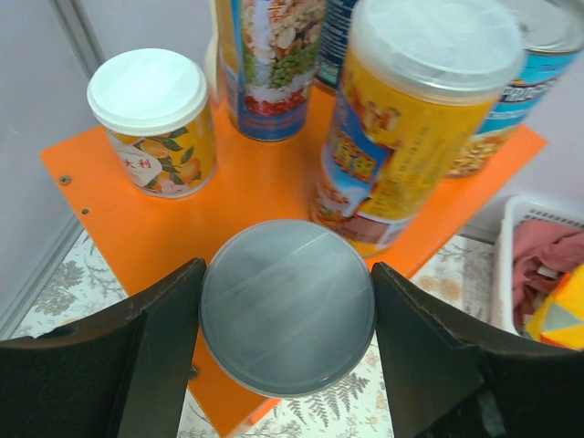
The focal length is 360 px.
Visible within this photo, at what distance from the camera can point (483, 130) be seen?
9.12 inches

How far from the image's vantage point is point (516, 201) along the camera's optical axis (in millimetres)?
583

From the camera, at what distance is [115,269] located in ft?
0.727

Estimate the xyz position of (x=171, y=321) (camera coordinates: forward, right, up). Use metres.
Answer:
(0.102, -0.036, -0.028)

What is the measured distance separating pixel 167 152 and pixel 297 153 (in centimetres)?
10.6

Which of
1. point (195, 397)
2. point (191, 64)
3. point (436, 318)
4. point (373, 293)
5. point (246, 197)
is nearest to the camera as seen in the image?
point (436, 318)

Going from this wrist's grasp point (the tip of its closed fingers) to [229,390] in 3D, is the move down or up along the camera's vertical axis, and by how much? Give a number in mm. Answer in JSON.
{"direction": "down", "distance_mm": 71}

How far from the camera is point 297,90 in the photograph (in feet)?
0.819

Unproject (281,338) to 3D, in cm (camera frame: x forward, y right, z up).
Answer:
(12.2, -0.4, -3.9)

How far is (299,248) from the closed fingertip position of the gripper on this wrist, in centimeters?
1.7

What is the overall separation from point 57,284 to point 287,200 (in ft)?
1.599

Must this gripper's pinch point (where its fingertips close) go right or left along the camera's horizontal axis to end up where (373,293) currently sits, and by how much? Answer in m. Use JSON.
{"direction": "right", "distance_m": 0.033}

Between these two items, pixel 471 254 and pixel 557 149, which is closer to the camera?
pixel 557 149

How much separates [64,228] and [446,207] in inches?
24.12

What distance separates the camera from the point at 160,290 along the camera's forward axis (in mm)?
106

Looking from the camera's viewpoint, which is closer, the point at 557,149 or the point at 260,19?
the point at 260,19

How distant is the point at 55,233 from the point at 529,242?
2.616ft

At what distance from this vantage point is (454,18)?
0.132m

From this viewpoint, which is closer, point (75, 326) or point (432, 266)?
point (75, 326)

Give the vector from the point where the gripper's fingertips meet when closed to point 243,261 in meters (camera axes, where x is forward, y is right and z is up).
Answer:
(-0.015, -0.015, 0.005)

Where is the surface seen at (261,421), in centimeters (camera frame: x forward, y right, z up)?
(48.8, -4.5, -27.2)

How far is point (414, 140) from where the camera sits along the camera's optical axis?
0.465 ft

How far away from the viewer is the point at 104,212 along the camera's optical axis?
9.47 inches

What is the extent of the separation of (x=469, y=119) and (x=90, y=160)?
0.827 ft

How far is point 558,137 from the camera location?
1.573 feet

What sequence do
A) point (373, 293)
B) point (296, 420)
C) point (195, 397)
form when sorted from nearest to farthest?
point (373, 293) < point (195, 397) < point (296, 420)
